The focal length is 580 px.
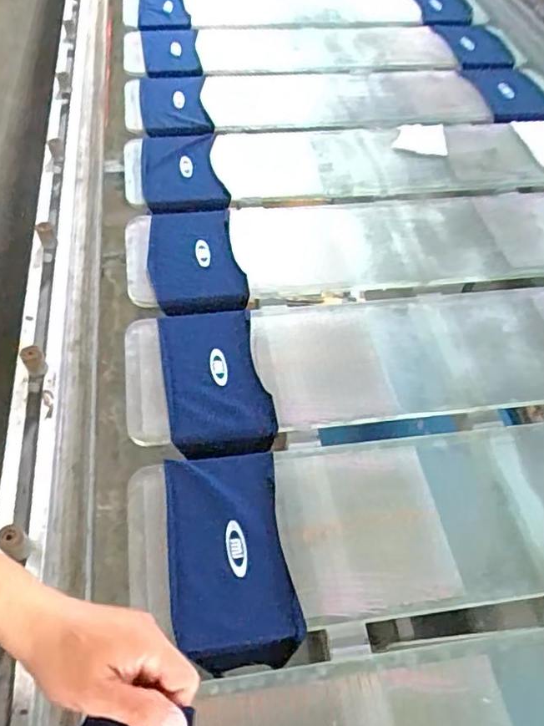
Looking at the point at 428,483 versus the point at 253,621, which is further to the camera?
the point at 428,483

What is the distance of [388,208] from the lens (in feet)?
3.34

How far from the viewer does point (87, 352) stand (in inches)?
29.66

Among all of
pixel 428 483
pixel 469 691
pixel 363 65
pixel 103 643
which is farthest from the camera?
pixel 363 65

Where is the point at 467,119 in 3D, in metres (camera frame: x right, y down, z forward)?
(0.400, -0.497, 1.233)

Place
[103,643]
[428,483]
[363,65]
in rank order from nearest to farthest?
[103,643] → [428,483] → [363,65]

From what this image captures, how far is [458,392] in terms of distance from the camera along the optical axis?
748 millimetres

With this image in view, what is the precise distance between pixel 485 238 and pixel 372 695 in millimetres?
736

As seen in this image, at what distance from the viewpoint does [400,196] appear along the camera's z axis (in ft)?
3.43

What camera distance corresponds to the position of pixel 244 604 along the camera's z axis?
558mm

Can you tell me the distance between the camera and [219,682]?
510 mm

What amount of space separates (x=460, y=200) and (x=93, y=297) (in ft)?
2.17

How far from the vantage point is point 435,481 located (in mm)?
671

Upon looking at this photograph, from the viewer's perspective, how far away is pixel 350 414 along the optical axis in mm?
714

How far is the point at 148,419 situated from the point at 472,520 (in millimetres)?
391

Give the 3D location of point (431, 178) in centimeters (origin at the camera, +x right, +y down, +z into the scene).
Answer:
(28.7, -33.0, 107.6)

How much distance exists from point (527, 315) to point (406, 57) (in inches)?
34.43

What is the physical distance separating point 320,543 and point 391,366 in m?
0.27

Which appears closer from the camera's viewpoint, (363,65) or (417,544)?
(417,544)

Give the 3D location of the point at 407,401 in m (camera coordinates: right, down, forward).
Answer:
(0.170, 0.049, 0.732)

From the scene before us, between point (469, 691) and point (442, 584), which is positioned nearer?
point (469, 691)

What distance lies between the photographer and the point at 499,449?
0.70 meters

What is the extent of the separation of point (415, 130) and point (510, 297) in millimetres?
492
